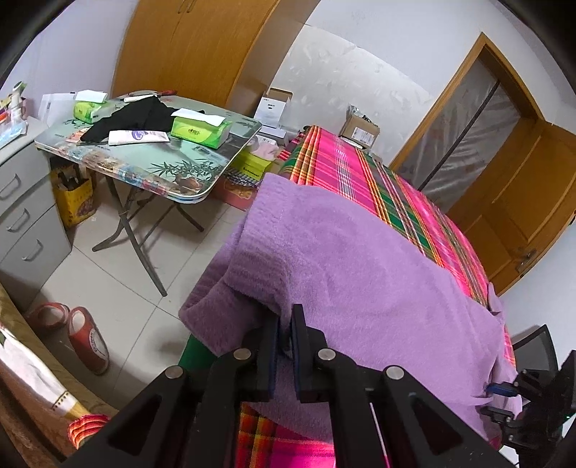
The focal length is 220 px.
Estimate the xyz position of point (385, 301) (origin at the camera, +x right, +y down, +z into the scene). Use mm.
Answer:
(73, 36, 148)

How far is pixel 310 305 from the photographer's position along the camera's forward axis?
124mm

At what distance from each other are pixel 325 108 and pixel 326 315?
1.422 m

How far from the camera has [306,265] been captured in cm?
13.2

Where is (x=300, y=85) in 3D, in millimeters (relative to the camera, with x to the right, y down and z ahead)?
(95, -1048, 1089)

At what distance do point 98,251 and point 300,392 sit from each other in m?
1.032

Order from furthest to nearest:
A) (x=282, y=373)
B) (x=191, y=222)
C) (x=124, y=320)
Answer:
(x=191, y=222) → (x=124, y=320) → (x=282, y=373)

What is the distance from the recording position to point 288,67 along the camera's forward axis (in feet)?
3.348

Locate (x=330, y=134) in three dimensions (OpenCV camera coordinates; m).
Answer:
(0.133, -0.349, 0.575)

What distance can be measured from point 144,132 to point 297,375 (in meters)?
0.544

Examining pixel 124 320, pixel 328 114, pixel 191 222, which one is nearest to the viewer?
pixel 124 320

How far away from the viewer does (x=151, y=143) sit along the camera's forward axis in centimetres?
38.7

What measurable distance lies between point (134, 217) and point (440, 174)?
2.165 m

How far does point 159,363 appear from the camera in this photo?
598 millimetres

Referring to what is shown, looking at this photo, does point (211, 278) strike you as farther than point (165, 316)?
No

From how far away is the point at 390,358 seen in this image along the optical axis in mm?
124

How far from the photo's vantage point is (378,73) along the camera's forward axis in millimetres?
916

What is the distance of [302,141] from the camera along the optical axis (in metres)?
0.403

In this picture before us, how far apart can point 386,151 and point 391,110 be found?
11.29 inches

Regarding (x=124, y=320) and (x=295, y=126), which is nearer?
(x=124, y=320)

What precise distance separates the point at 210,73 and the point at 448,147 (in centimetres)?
174.2

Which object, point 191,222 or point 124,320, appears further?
point 191,222

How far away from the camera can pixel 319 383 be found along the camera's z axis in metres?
0.064
